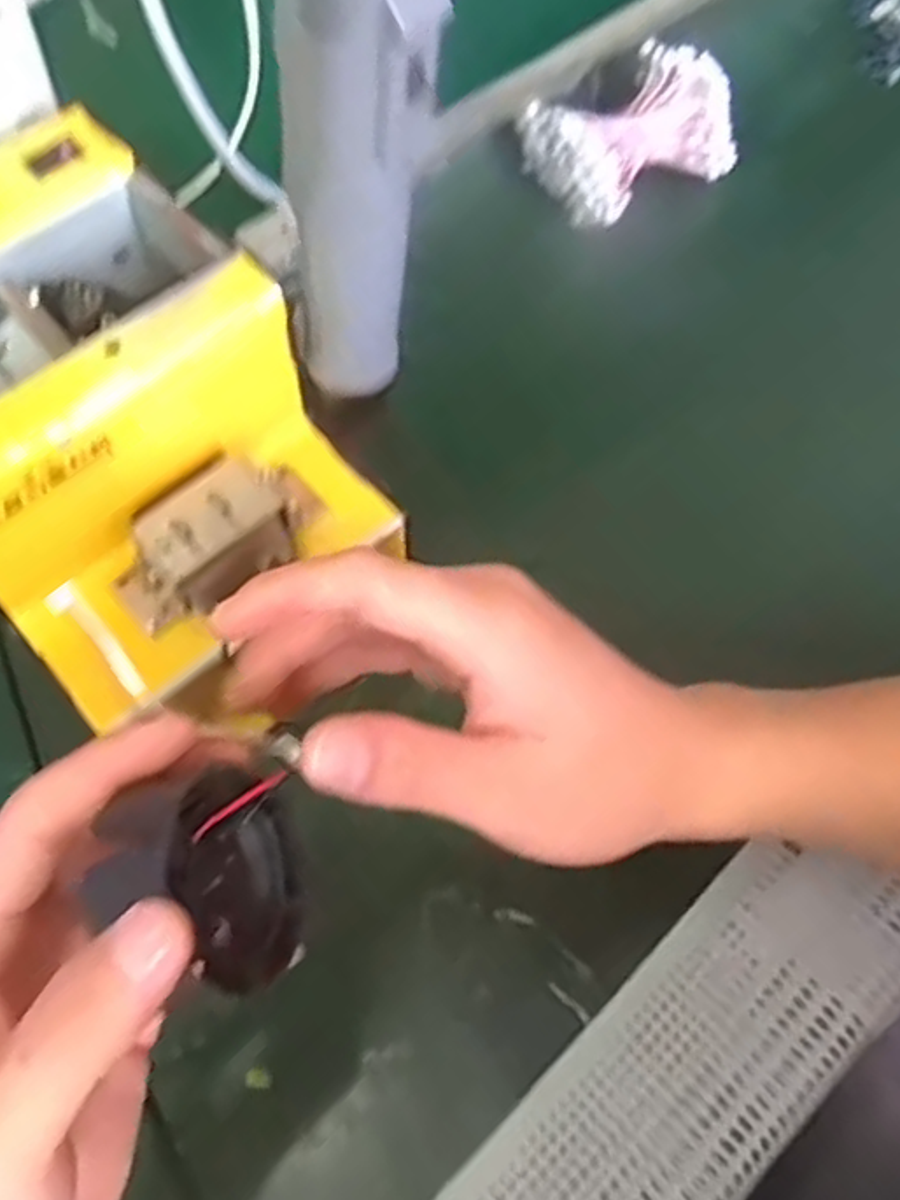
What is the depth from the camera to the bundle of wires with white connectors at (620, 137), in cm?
53.2
